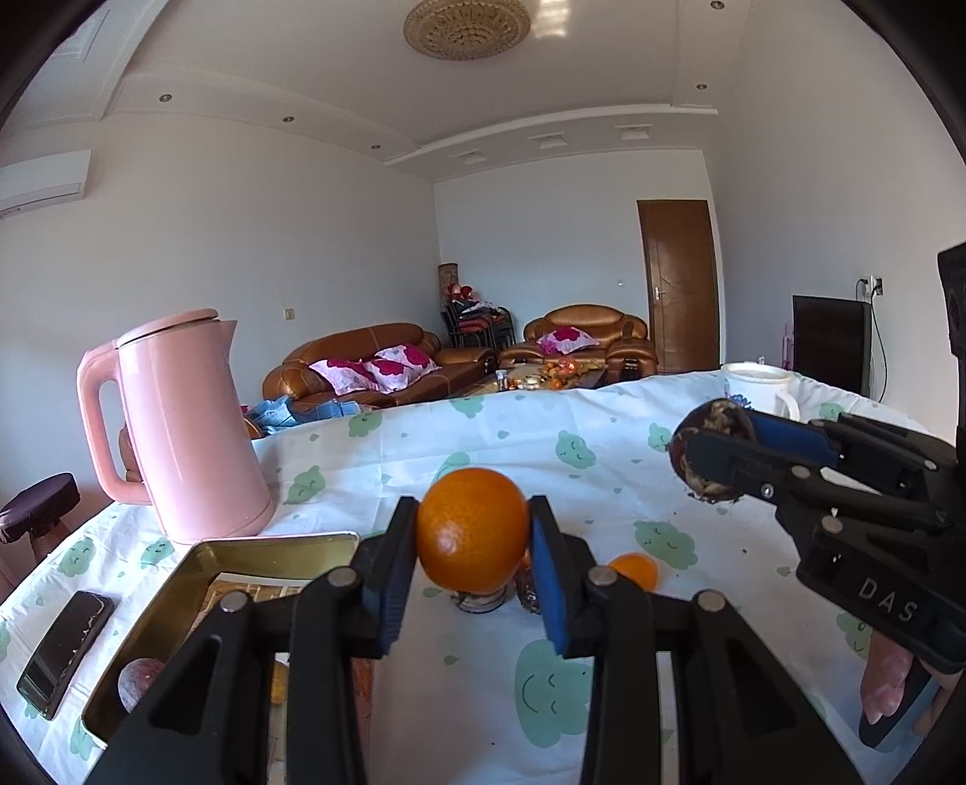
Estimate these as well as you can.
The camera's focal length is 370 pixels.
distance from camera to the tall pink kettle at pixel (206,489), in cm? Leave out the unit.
27.9
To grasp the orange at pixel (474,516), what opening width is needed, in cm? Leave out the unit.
3.3
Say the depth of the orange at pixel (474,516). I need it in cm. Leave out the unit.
9.9
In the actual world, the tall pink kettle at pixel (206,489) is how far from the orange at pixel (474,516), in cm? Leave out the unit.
31.4
